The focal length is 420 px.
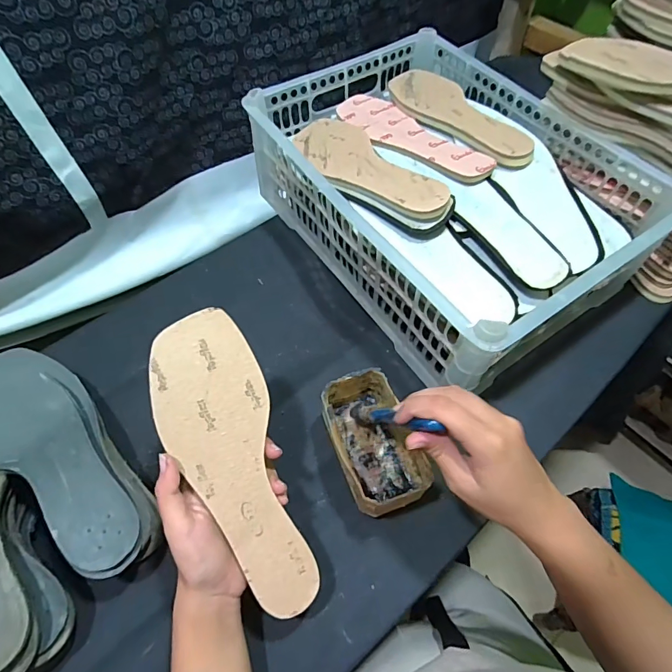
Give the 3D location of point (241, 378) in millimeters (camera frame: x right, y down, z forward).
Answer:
(-77, 34, 337)

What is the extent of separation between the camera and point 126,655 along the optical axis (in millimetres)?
354

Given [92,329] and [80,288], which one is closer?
[92,329]

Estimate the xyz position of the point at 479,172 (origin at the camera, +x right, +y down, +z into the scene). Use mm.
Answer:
(159, -181, 461)

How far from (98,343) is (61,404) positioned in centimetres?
13.0

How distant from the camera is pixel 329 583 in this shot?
0.379 metres

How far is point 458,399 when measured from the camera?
0.286 m

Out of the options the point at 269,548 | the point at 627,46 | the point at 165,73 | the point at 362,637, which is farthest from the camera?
the point at 165,73

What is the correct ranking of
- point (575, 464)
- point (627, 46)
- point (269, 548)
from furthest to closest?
point (575, 464), point (627, 46), point (269, 548)

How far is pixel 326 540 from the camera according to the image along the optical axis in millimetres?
396

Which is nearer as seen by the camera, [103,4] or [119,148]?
[103,4]

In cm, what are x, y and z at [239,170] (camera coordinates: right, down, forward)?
(-17.7, -30.0, 75.9)

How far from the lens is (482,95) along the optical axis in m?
0.574

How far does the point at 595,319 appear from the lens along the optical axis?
517 mm

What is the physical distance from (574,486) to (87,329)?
1.314m

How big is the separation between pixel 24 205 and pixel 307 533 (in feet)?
1.728

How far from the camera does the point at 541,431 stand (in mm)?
451

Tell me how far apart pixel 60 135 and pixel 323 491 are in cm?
53.5

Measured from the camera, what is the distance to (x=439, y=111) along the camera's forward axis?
1.719 feet

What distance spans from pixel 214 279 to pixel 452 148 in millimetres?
339

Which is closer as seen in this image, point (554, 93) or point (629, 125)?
point (629, 125)

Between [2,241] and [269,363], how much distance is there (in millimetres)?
382

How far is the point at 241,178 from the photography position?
769mm
